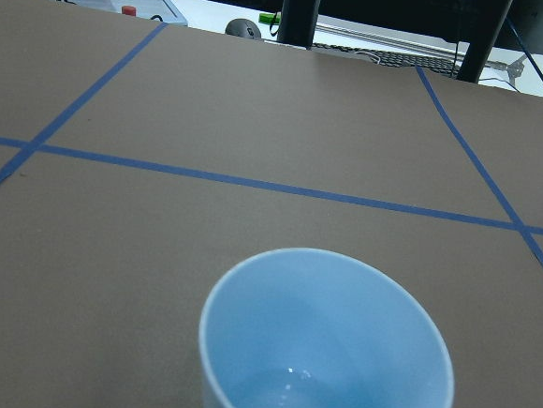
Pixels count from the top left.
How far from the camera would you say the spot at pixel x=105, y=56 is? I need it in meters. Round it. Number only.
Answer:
0.50
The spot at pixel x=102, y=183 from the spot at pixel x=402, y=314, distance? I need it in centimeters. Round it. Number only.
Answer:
24
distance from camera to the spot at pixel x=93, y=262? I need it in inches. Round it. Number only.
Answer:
10
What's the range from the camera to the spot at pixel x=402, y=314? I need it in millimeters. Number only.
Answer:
151
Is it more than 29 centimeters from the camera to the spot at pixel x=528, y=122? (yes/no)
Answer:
yes
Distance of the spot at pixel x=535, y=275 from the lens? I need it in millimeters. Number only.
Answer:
312
